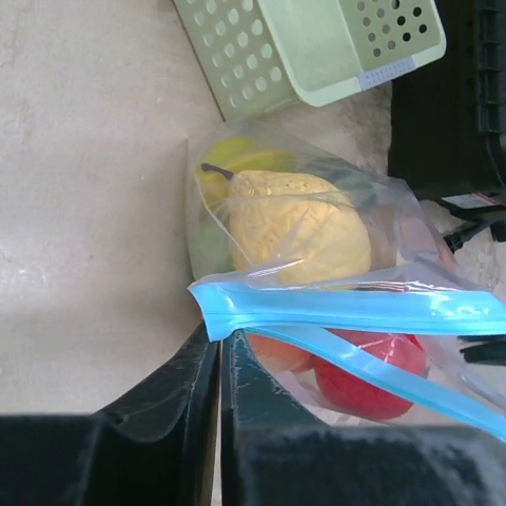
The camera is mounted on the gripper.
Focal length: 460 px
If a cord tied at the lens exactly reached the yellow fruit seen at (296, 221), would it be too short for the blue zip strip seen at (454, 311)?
no
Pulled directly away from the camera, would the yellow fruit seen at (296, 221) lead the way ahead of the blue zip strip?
yes
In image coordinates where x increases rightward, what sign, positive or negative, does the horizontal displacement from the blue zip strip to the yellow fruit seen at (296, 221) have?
negative
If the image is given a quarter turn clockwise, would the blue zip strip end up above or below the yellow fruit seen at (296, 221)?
below
